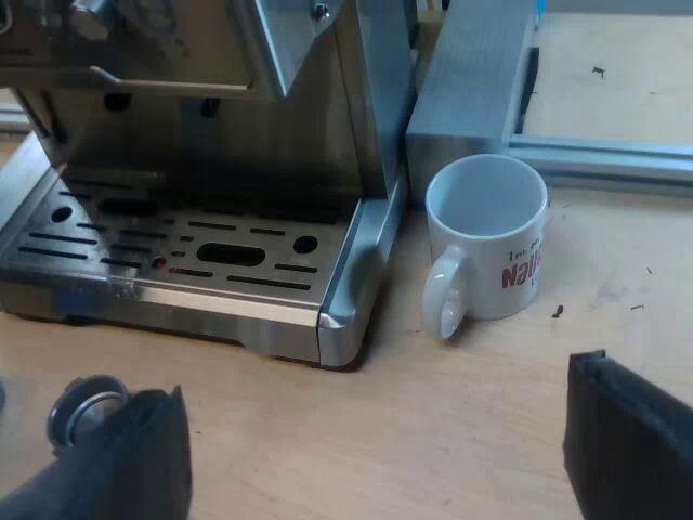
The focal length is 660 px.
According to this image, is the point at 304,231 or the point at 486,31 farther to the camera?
the point at 486,31

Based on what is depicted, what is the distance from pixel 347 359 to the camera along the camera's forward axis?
1.560 ft

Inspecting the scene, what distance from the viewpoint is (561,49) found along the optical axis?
2.283 feet

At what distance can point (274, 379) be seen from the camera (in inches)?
19.57

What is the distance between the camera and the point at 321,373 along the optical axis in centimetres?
49.4

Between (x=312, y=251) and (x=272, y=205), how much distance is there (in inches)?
2.55

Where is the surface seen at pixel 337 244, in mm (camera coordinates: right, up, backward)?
(-14, 21, -495)

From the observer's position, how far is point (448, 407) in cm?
46.0

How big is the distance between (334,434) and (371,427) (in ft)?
0.088

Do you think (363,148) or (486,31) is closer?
(363,148)

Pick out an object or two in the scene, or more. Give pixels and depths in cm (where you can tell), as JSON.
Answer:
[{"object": "upright white mug", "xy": [487, 233]}, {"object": "espresso machine", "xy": [314, 98], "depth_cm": 47.1}]

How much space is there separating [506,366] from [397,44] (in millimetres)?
262

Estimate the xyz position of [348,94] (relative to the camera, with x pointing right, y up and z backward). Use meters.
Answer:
(-0.006, 0.123, -0.462)

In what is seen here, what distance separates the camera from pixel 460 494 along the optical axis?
42.2cm

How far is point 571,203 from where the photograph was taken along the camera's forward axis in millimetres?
561

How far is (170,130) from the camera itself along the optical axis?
0.536m

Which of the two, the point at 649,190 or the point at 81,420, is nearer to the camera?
the point at 81,420

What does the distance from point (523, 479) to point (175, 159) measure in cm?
37.0
